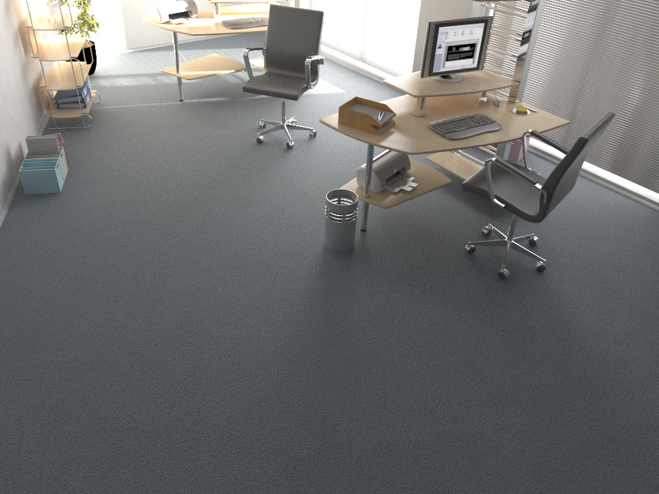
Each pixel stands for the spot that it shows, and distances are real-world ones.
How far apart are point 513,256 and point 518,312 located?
22.8 inches

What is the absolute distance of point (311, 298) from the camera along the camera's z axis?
141 inches

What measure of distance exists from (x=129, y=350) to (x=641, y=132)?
13.2 ft

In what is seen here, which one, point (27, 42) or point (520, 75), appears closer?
point (520, 75)

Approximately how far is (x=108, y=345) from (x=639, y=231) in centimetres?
370

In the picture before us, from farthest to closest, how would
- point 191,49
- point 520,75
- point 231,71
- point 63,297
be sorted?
point 191,49 → point 231,71 → point 520,75 → point 63,297

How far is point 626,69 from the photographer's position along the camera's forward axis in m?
4.55

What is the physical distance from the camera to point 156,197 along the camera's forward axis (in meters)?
4.45

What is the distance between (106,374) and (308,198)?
2.06 m

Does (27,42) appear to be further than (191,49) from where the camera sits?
No

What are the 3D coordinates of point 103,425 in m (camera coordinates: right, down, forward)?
(-1.05, 0.83, 2.79)

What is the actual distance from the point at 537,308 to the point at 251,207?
6.88 feet

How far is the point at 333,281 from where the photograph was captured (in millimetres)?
3732

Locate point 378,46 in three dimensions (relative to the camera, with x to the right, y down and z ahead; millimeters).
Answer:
(541, -2226, 6639)

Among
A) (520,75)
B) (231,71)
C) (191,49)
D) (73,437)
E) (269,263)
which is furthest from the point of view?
(191,49)

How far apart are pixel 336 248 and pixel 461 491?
1.81 m

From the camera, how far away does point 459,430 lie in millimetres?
2850

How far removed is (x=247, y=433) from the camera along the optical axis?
2.79 metres

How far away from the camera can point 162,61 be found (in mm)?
6905

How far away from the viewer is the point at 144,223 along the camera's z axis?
4170mm

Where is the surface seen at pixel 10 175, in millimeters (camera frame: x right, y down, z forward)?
(-2350, -529, 4417)

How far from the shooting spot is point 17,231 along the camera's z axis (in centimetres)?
402

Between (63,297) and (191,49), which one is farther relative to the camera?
(191,49)
